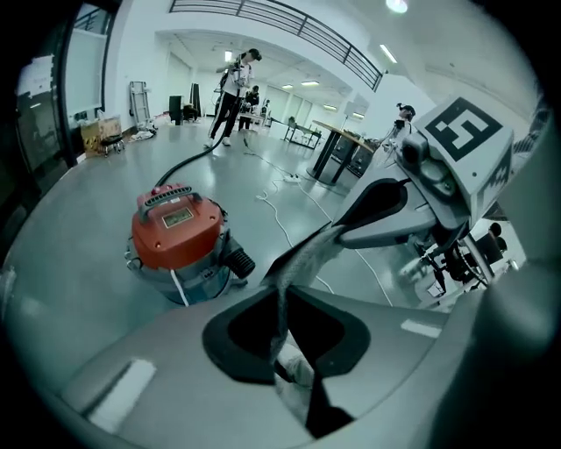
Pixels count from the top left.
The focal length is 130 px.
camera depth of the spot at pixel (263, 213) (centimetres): 101.3
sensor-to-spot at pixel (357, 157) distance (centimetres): 328.7
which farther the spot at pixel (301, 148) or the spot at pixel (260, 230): spot at pixel (301, 148)
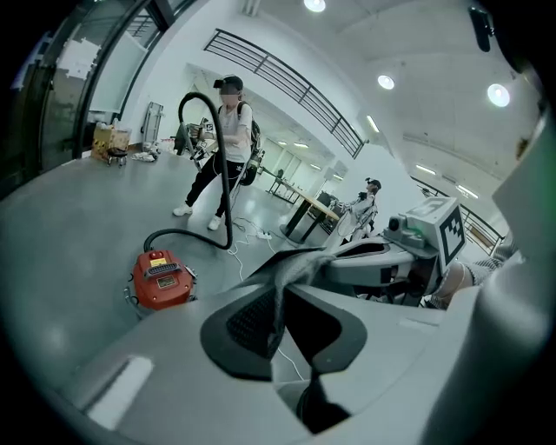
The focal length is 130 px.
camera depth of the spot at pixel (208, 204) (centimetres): 181.0
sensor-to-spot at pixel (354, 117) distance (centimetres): 403.3
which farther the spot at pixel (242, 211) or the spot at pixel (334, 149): spot at pixel (334, 149)
